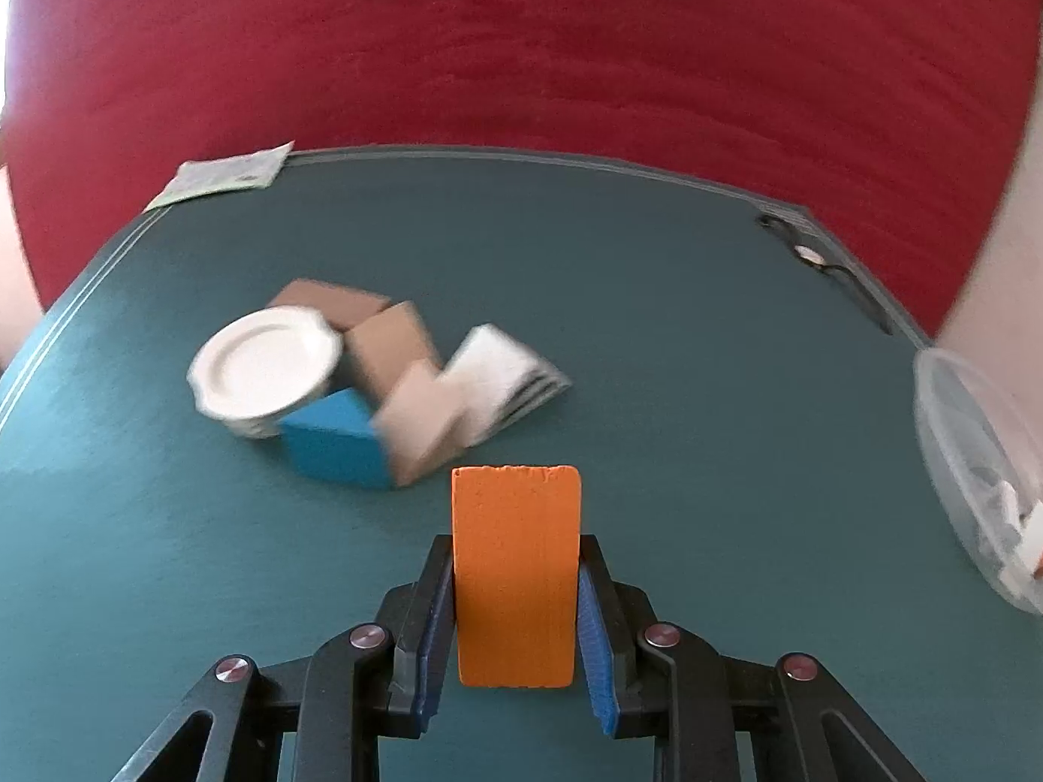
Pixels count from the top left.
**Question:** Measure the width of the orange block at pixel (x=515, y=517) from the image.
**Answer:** About 3 centimetres, judging by the image.

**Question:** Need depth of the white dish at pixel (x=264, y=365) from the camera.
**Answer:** Looks like 17 centimetres.

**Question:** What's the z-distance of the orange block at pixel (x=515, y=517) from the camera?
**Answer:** About 10 centimetres from the camera.

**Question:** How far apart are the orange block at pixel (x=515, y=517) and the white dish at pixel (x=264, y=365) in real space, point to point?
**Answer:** About 13 centimetres apart.

